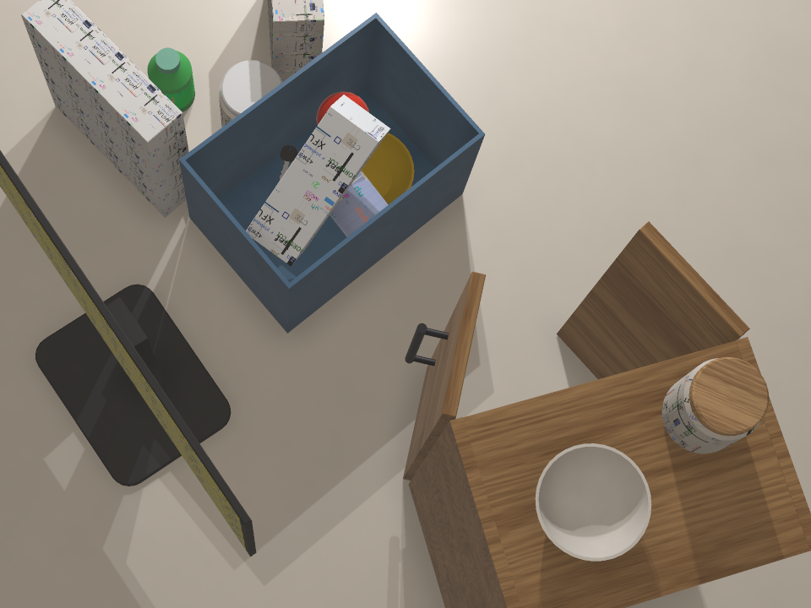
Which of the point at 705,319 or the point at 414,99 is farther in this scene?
the point at 414,99

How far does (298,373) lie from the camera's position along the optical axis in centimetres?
188.4

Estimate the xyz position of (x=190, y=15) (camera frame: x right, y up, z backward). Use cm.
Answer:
(-29.0, 38.9, -199.5)

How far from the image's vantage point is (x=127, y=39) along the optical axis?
6.492 feet

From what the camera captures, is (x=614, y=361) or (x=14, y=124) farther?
(x=14, y=124)

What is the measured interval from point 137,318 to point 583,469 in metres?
0.70

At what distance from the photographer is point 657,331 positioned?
163.3 centimetres

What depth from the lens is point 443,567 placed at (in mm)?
1740

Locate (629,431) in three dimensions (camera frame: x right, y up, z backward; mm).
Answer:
(217, -124, -1432)

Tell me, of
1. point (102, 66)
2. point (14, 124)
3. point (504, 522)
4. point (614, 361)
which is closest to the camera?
point (504, 522)

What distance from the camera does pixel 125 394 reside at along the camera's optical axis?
72.77 inches

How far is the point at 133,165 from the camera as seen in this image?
1.83 meters

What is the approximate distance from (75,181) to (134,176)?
0.10 m

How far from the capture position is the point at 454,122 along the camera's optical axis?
5.888 ft

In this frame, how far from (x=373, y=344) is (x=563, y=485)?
54.2 cm

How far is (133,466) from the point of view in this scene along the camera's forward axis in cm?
182.7

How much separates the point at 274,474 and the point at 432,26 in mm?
648
